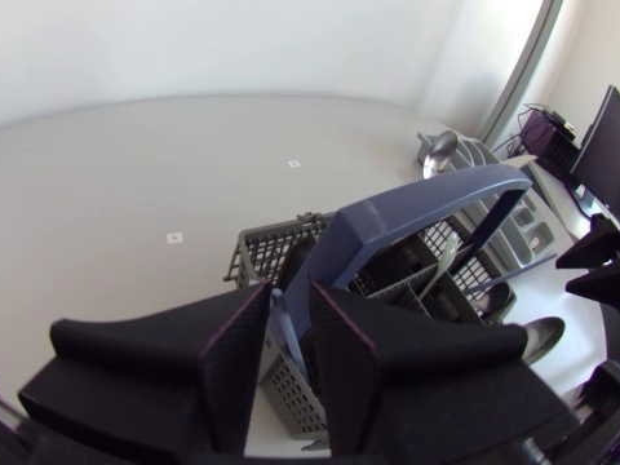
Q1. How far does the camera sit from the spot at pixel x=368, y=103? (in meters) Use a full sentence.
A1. In camera coordinates, the spot at pixel x=368, y=103 has a depth of 0.759 meters.

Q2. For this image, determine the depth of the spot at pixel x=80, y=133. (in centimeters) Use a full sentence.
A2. From the viewpoint of this photo, the spot at pixel x=80, y=133 is 37.3 centimeters away.

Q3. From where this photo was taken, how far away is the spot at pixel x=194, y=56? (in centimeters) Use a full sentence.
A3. The depth of the spot at pixel x=194, y=56 is 48.3 centimeters.

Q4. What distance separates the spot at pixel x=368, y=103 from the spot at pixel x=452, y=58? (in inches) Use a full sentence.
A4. The vector from the spot at pixel x=368, y=103 to the spot at pixel x=452, y=58 has a length of 16.3 inches.

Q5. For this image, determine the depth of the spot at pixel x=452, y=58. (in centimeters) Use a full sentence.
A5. From where the picture was taken, the spot at pixel x=452, y=58 is about 80.2 centimeters away.

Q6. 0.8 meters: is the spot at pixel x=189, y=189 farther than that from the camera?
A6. no

